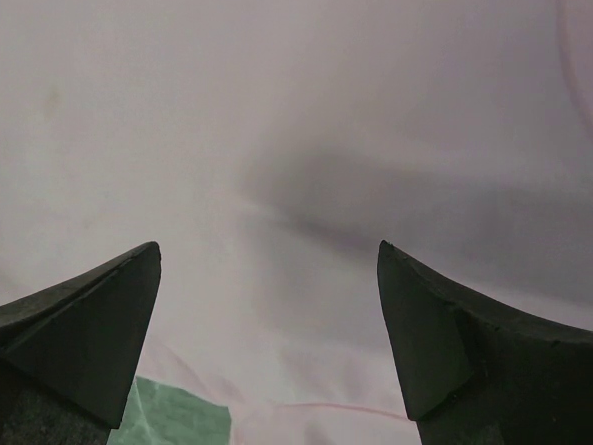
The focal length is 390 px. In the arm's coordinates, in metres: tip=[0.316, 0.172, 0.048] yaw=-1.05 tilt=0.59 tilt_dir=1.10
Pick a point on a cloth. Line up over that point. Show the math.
Cloth: at (265, 120)
Spot straight below the gripper: (296, 215)
Offset right in the image ≈ -0.015 m
Offset up in the image ≈ 0.043 m
Image right, in the arm's axes = (cos(yaw), sin(yaw)) = (cos(-1.05), sin(-1.05)) = (0.498, -0.867)
Image up, in the arm's axes = (-sin(yaw), cos(yaw)) = (0.867, 0.498)
Move = offset right * image right + offset up * image up = -0.015 * (0.498, -0.867) + 0.043 * (0.867, 0.498) = (0.030, 0.034) m
Goal = tip + move = (0.316, 0.172) + (0.030, 0.034) = (0.346, 0.206) m
Distance to move = sqrt(0.030^2 + 0.034^2) = 0.045 m
Lined up before moving (within 0.02 m)? 0.045 >= 0.02, so no
